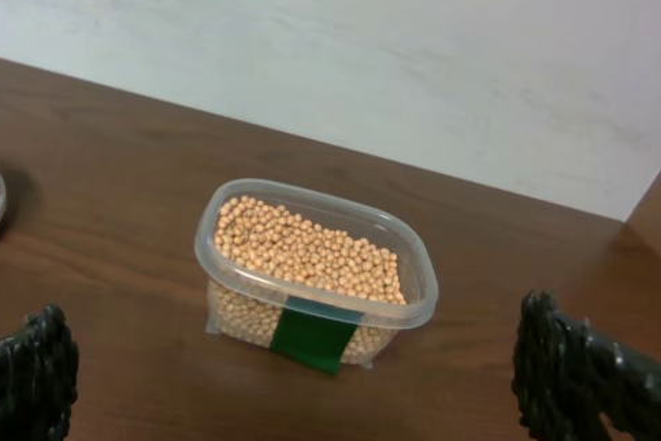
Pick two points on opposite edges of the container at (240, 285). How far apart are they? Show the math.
Actual size ~ 14.7 cm
Edge pixels: (195, 245), (434, 305)
Size in pixels = sqrt((434 - 195)**2 + (305 - 245)**2) = 246 px
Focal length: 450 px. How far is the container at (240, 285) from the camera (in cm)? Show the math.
Depth = focal length * actual size / size in pixels = 450 * 14.7 / 246 = 26.9 cm
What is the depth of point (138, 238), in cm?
36.0
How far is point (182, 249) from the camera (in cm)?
36.1
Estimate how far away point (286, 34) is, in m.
0.56
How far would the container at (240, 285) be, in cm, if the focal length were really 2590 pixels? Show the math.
Depth = focal length * actual size / size in pixels = 2590 * 14.7 / 246 = 154.8 cm
